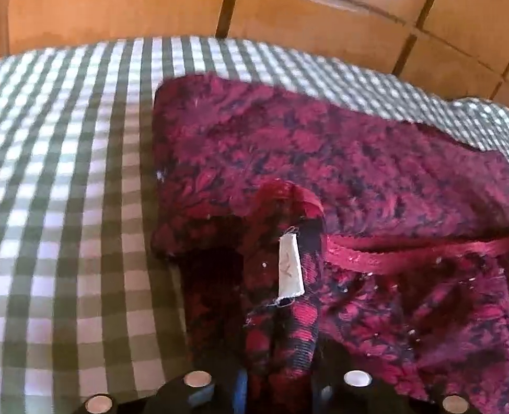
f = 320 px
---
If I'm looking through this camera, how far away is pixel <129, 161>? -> 9.6 in
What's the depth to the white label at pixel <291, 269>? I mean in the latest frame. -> 3.9 in
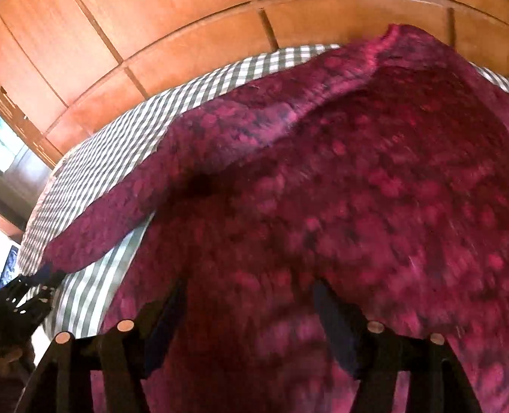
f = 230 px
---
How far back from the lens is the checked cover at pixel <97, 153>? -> 18.3 in
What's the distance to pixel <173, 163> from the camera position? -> 9.7 in
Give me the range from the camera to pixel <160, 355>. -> 2.7 in
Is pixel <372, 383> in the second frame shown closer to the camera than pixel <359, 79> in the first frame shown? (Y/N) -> Y
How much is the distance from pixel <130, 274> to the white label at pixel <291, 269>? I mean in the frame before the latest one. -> 4.5 in
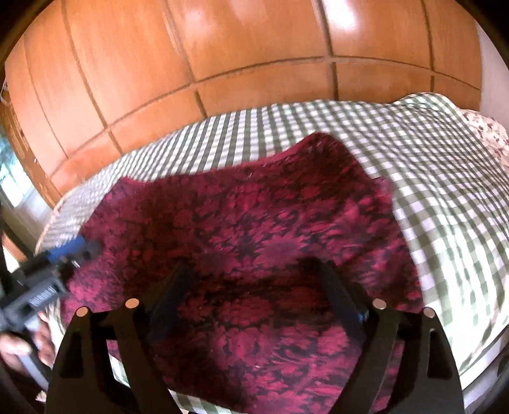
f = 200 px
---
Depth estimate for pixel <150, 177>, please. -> 15.4 in
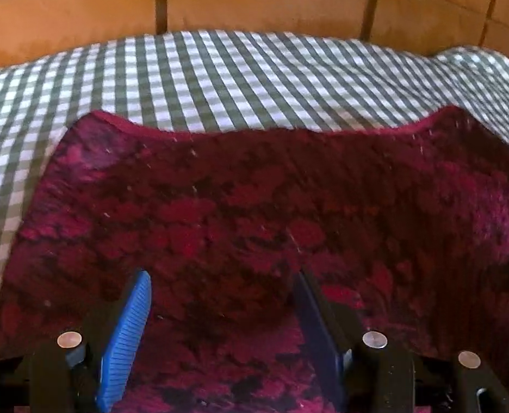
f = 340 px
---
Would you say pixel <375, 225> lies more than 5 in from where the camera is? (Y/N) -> Y
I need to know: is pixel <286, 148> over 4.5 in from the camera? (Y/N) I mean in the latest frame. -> Y
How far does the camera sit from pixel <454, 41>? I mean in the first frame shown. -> 23.0 in
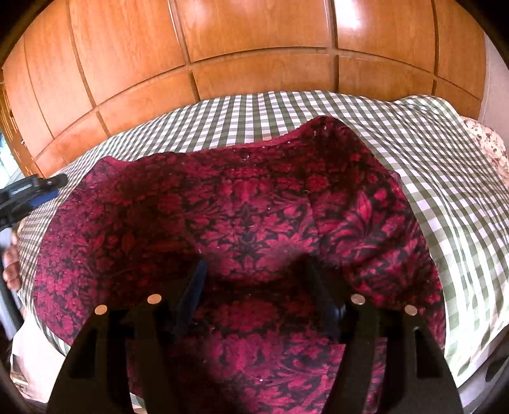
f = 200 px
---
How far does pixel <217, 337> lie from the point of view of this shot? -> 3.4 in
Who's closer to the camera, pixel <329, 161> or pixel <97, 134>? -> pixel <329, 161>
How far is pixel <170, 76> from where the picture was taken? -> 16.4 in
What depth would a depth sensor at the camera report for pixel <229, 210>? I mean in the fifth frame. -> 5.2 in
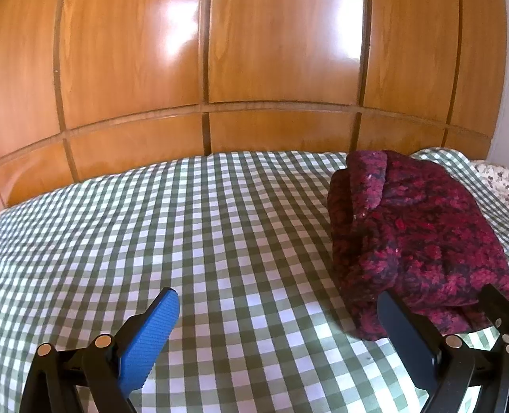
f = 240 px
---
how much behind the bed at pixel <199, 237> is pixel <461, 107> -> 11.5 in
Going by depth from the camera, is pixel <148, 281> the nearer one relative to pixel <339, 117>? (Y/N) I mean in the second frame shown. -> Y
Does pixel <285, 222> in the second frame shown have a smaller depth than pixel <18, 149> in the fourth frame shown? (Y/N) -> Y
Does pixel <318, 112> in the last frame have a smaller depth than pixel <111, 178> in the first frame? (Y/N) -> N
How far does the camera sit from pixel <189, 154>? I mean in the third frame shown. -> 15.8 in
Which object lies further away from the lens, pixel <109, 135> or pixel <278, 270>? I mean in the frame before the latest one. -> pixel <109, 135>
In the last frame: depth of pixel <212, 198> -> 15.8 in
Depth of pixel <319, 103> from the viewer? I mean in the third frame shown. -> 16.3 in
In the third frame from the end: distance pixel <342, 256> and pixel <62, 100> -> 13.2 in
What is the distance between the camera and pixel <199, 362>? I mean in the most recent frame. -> 6.9 in
